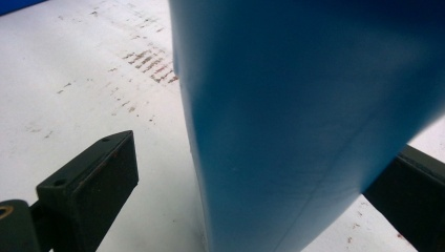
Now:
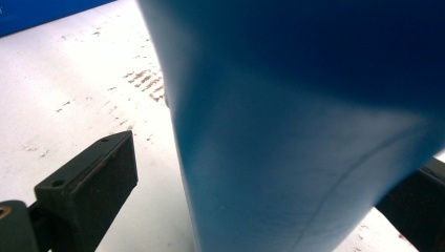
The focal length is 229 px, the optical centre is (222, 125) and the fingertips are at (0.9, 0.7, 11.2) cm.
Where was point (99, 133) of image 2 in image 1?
[101, 114]
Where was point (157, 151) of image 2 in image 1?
[160, 132]
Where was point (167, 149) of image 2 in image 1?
[170, 130]
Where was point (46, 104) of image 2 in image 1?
[47, 85]
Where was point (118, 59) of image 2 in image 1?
[117, 39]
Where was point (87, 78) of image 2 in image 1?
[87, 59]
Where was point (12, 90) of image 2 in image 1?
[11, 71]
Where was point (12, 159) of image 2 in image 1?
[16, 139]
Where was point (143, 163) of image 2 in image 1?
[145, 143]
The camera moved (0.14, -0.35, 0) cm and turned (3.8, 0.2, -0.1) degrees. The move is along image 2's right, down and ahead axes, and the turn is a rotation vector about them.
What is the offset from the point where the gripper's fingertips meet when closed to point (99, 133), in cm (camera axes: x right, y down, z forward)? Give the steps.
In image 1: (101, 114)
Lens distortion: small
With the camera's turn undone = (101, 114) rotated by (-3.8, -0.2, 0.1) degrees = (100, 129)
Parallax in y = 129 - 133 = -4 px, too small to triangulate
Depth ≈ 20.1 cm
Right of the camera = (x - centre x) · depth / focal length = (99 - 222) · 20.1 / 229 = -10.8 cm
Down from the camera = (y - centre y) · depth / focal length = (133 - 125) · 20.1 / 229 = 0.7 cm
From the fingertips = (right, down, depth) - fingertips = (-10.8, 0.7, 20.1) - (0.9, 0.7, 11.2) = (-11.7, 0.0, 8.9) cm
If I closed now, would that point be between the fingertips? no
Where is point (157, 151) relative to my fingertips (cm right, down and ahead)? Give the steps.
In image 1: (160, 132)
Lens distortion: small
With the camera's turn undone = (160, 132) rotated by (-3.8, -0.2, 0.1) degrees = (159, 147)
Parallax in y = 147 - 151 = -4 px, too small to triangulate
Depth ≈ 19.1 cm
Right of the camera = (x - centre x) · depth / focal length = (157 - 222) · 19.1 / 229 = -5.4 cm
Down from the camera = (y - centre y) · depth / focal length = (151 - 125) · 19.1 / 229 = 2.2 cm
From the fingertips = (right, down, depth) - fingertips = (-5.4, 2.2, 19.1) - (0.9, 0.7, 11.2) = (-6.3, 1.5, 7.9) cm
If I closed now, would that point be between the fingertips? no
